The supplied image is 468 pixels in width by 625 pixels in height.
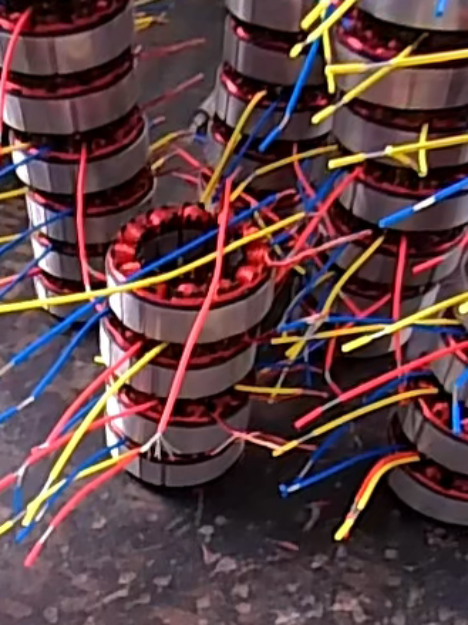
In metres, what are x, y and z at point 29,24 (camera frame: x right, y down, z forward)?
(-0.111, -0.154, 0.439)

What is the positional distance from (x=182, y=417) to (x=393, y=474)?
135 mm

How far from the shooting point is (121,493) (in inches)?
18.82

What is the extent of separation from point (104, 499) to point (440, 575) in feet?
0.65

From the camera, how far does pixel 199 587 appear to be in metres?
0.43

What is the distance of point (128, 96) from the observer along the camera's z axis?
0.51 m

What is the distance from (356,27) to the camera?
441mm

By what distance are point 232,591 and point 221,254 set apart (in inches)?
7.29

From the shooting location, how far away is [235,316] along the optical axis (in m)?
0.40

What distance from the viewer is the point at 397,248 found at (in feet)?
1.63

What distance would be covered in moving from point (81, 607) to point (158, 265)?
189 mm

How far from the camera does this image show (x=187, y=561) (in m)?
0.44

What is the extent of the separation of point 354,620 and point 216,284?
7.75 inches

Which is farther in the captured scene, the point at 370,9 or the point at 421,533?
the point at 421,533

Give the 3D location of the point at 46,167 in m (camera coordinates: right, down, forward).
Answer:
(-0.115, -0.088, 0.491)

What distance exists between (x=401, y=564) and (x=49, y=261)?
0.998 ft

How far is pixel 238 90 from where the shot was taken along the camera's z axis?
1.834 ft

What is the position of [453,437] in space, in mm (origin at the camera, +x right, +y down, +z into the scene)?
(118, 69, 444)

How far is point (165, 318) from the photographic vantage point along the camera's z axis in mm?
414

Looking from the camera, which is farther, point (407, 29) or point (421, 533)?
point (421, 533)
